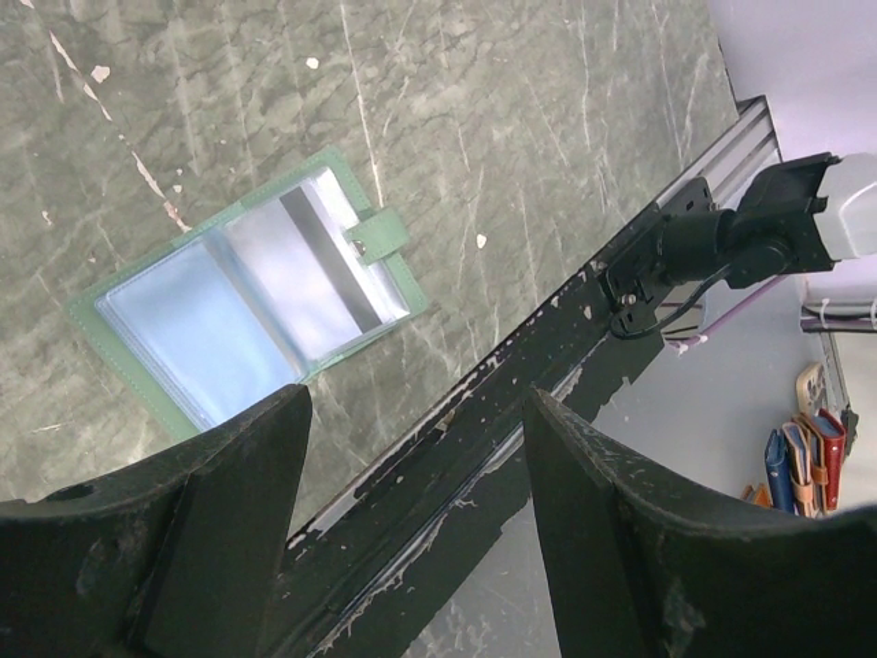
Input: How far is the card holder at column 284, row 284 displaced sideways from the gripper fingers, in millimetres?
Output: left 85mm
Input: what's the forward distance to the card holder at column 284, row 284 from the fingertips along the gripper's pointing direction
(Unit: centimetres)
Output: 12.2cm
